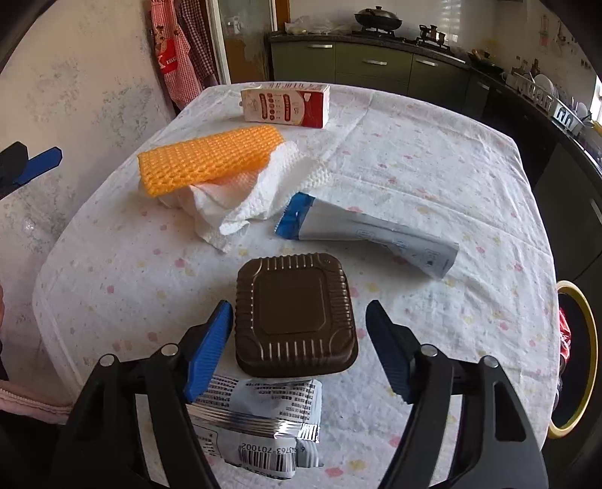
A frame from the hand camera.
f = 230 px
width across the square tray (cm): 5.8
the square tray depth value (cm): 10.8
